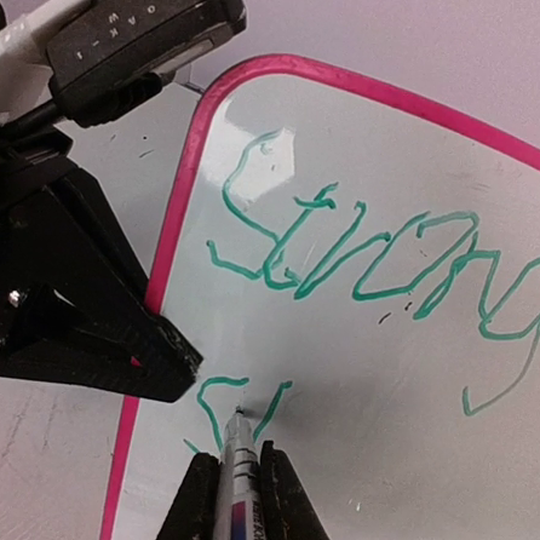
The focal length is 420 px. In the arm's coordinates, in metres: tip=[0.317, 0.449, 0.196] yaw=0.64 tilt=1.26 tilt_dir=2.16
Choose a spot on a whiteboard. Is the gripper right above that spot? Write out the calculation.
Whiteboard: at (392, 280)
Where the gripper would land: (246, 469)
Offset right in the picture ~ 0.041 m
Offset up in the picture ~ 0.049 m
Picture right, in the arm's axes = (cos(yaw), sin(yaw)) = (cos(0.64), sin(0.64)) = (0.802, 0.597)
Picture up, in the arm's axes = (-sin(yaw), cos(yaw)) = (-0.597, 0.802)
Move = offset right * picture right + offset up * picture up = 0.041 * (0.802, 0.597) + 0.049 * (-0.597, 0.802) = (0.004, 0.064) m
Goal = tip + move = (0.317, 0.449) + (0.004, 0.064) = (0.321, 0.513) m
Distance to move = sqrt(0.004**2 + 0.064**2) = 0.064 m
Lined up (within 0.02 m)? 0.064 >= 0.02, so no
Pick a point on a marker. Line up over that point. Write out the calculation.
Marker: at (239, 528)
Where the gripper would land: (246, 469)
Offset right in the picture ~ -0.006 m
Offset up in the picture ~ -0.019 m
Picture right, in the arm's axes = (cos(yaw), sin(yaw)) = (cos(0.64), sin(0.64)) = (0.802, 0.597)
Picture up, in the arm's axes = (-sin(yaw), cos(yaw)) = (-0.597, 0.802)
Move = offset right * picture right + offset up * picture up = -0.006 * (0.802, 0.597) + (-0.019) * (-0.597, 0.802) = (0.007, -0.019) m
Goal = tip + move = (0.317, 0.449) + (0.007, -0.019) = (0.324, 0.430) m
Distance to move = sqrt(0.007**2 + (-0.019)**2) = 0.02025 m
Lined up to begin with (within 0.02 m)? 0.02025 >= 0.02, so no
